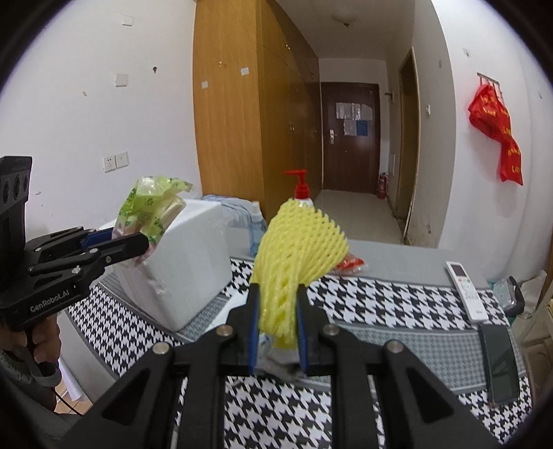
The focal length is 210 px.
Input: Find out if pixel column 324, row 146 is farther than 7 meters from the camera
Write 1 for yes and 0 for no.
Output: 0
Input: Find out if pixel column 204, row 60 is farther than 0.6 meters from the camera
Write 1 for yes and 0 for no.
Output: 1
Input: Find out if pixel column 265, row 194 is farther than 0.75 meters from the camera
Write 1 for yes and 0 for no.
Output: 1
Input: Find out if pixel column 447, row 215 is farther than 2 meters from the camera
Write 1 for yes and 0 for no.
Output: 0
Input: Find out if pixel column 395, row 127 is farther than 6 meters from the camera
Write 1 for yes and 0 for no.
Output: 0
